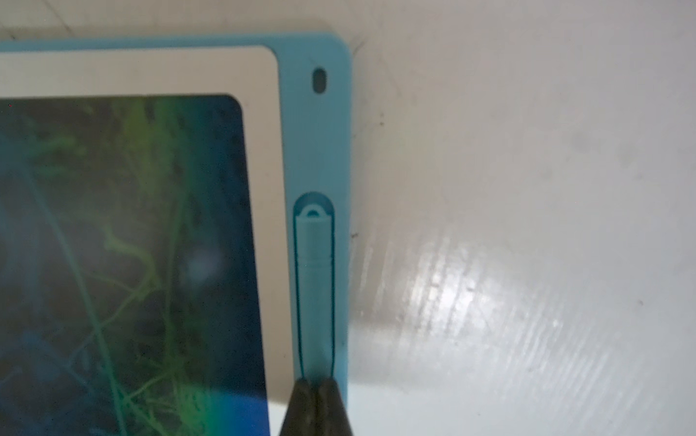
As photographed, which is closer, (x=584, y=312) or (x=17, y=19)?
(x=17, y=19)

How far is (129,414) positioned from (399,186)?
104 millimetres

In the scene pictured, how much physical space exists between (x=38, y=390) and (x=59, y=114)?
8.0cm

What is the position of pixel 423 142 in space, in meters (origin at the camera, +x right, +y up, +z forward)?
(0.018, 0.017, 0.080)

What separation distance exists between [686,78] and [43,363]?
17.7 cm

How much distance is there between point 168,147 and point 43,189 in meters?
0.03

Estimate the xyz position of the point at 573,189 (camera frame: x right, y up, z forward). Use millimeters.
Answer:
(55, 7, 87)

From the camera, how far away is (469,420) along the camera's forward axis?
11.2 centimetres

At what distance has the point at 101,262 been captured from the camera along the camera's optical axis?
0.08 metres

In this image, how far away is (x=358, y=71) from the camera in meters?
0.07

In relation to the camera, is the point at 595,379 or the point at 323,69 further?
the point at 595,379

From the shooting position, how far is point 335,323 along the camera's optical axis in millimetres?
91

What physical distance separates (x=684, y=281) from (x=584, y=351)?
3.0cm

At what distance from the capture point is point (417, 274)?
0.09 m

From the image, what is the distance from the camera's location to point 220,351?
0.300 feet

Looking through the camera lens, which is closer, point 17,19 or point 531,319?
point 17,19

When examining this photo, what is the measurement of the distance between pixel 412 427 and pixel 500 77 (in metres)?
0.10

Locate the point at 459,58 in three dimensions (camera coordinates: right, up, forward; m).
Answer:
(0.024, 0.033, 0.075)

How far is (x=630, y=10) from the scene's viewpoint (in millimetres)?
74

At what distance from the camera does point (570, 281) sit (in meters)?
0.10

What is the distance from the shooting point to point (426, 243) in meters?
0.09
